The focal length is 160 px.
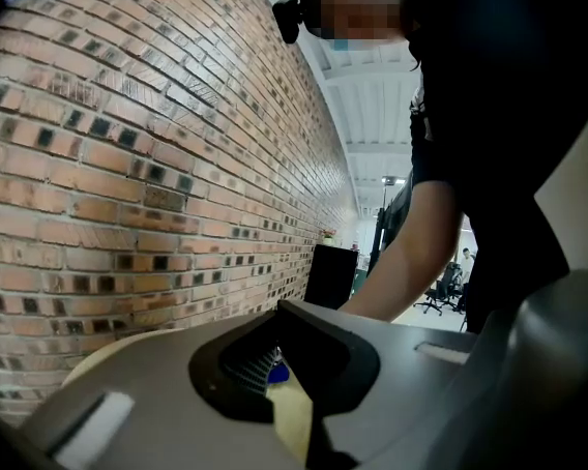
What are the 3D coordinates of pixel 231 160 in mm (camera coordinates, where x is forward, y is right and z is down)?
(523, -234, -280)

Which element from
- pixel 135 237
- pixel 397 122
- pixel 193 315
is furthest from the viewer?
pixel 397 122

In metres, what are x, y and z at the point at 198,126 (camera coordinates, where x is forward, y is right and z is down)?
(0.373, -0.296, -0.341)

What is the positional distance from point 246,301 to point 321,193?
1.218 meters

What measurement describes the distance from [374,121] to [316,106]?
5.102ft

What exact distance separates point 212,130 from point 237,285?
64.1 centimetres

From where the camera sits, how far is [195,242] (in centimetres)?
45.7

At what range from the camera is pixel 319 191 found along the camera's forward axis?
1.481 metres

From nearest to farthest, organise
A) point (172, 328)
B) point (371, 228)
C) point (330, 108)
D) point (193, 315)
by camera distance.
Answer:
point (172, 328), point (193, 315), point (330, 108), point (371, 228)

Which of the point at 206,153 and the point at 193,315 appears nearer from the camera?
the point at 206,153

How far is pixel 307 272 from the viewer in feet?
5.185

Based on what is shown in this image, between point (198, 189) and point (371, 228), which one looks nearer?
point (198, 189)

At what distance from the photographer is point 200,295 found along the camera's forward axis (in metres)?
0.501

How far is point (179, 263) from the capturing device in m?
0.416

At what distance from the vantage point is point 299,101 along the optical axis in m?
0.884

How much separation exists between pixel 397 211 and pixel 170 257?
152.2cm

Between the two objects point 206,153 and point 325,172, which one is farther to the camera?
point 325,172

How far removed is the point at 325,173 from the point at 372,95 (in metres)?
1.401

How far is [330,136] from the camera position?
1.595m

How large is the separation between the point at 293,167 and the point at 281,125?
0.272m

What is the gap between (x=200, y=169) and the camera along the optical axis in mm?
420

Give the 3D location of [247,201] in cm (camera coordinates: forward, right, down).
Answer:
(65.1, -20.0, -14.7)

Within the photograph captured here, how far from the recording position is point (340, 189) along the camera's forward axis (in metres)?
2.330
